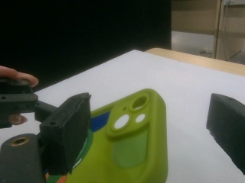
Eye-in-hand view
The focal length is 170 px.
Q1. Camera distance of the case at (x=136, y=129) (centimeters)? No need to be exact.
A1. 9

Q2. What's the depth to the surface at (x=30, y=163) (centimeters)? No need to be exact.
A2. 5

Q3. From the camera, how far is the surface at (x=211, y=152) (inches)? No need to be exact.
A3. 8

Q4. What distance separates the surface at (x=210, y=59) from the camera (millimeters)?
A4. 456

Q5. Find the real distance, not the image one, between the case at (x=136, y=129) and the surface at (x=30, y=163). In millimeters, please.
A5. 56

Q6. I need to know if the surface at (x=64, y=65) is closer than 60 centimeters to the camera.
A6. no

